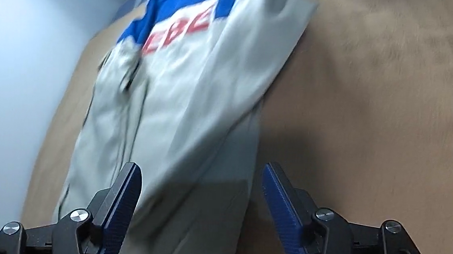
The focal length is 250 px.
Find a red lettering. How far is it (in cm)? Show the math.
Position in the image: (176, 29)
Edges: (164, 41), (187, 18)
Apparent size = sqrt((187 - 164)^2 + (41 - 18)^2) = 33 px
Real size ≈ 5.1 cm
Depth = focal length * real size / apparent size = 250 * 5.1 / 33 = 38.6 cm
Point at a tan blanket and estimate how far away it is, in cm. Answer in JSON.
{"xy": [395, 110], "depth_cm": 14.2}
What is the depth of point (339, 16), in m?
0.217
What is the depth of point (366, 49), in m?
0.181
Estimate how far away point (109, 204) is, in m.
0.079
